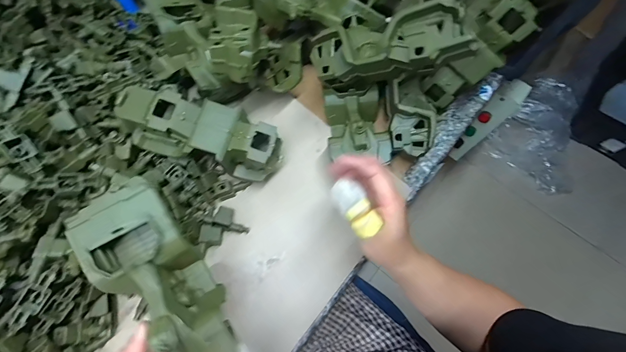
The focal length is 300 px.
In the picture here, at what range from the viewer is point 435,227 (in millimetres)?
1301

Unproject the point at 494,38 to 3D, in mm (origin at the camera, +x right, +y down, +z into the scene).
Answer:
(222, -168, 369)

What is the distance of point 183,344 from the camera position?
0.735ft

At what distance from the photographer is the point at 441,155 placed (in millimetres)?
458

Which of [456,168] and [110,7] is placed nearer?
[110,7]

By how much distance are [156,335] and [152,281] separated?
4.0 centimetres

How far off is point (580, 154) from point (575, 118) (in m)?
0.17

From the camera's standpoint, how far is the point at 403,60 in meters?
0.33

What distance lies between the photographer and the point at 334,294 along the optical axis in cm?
37.6

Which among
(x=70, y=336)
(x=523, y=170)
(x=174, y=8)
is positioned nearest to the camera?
(x=70, y=336)

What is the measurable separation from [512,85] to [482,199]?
688 millimetres

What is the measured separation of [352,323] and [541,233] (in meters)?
1.19

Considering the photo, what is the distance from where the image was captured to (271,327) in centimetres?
35.6

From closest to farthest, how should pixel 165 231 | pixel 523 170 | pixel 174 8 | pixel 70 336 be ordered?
pixel 165 231 → pixel 70 336 → pixel 174 8 → pixel 523 170

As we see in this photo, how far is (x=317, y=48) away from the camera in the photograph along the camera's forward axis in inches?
15.19

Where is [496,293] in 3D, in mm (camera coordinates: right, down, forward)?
(225, 144, 372)

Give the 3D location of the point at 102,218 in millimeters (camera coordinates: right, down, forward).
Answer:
(-165, 34, 237)

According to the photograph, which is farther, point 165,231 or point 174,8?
point 174,8

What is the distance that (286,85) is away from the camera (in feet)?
1.42

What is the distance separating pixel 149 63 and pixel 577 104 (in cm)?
164.8

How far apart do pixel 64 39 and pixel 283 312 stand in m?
0.47

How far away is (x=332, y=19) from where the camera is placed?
0.40 m

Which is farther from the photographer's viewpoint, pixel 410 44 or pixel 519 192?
pixel 519 192
